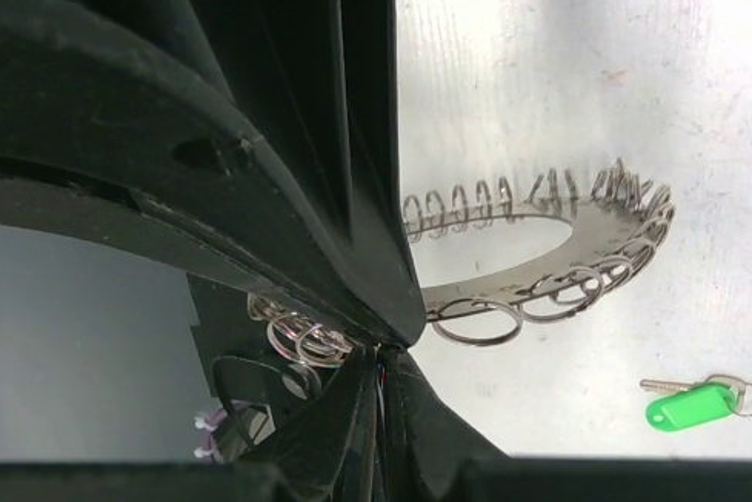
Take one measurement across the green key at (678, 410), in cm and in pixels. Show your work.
Physical size ~ 4.8 cm
Endpoints: (647, 420), (734, 394)
Apparent size = sqrt((734 - 647)**2 + (420 - 394)**2) = 91 px
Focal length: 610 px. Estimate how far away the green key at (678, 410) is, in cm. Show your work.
Depth = focal length * physical size / apparent size = 610 * 4.8 / 91 = 32.2 cm
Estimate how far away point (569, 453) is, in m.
0.384
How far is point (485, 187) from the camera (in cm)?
32.5
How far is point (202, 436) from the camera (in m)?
0.501
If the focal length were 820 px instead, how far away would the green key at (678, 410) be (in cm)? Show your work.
Depth = focal length * physical size / apparent size = 820 * 4.8 / 91 = 43.3 cm
